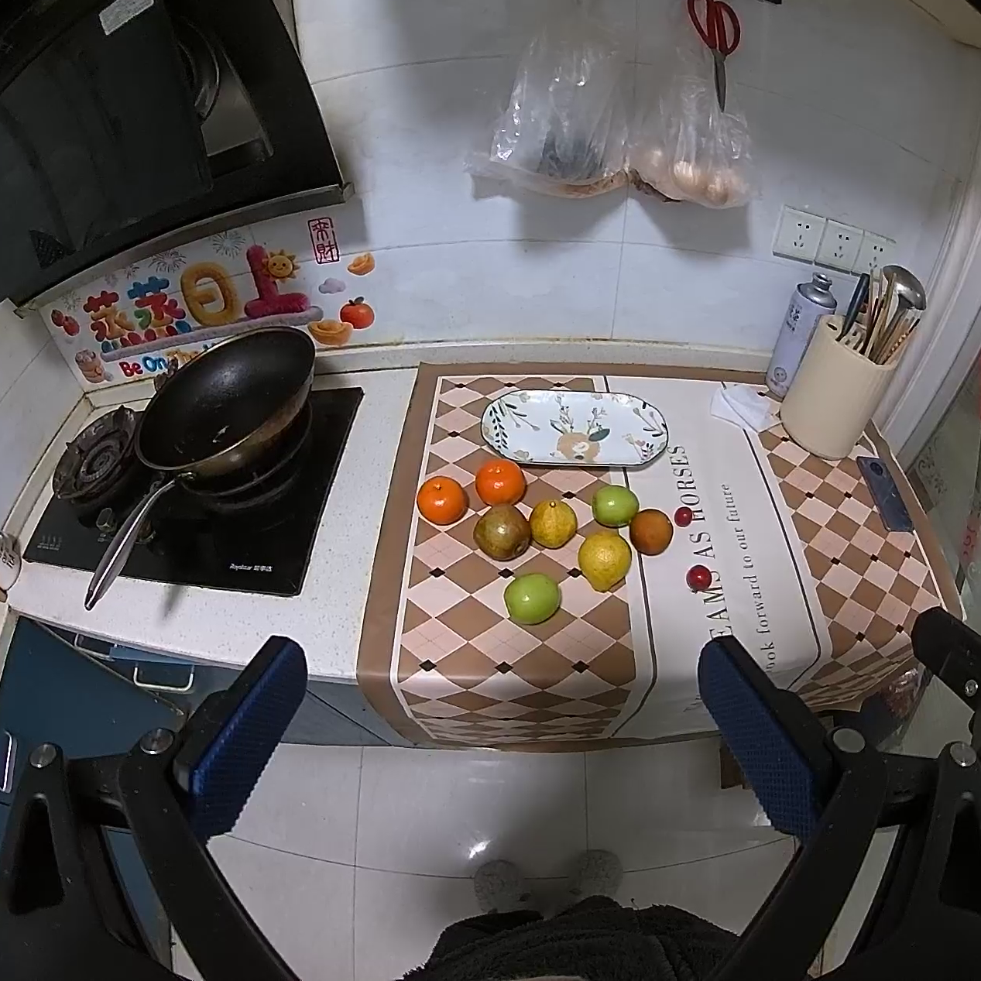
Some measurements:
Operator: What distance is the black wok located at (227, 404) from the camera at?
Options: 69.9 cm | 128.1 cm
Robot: 69.9 cm
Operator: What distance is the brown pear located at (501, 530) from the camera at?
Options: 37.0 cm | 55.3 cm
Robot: 55.3 cm
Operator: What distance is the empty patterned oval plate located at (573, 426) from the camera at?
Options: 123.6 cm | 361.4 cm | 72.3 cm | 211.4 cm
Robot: 72.3 cm
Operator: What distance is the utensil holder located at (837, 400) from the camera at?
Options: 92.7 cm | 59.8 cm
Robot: 59.8 cm
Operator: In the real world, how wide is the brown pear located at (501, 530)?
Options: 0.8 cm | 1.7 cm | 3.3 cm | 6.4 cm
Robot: 6.4 cm
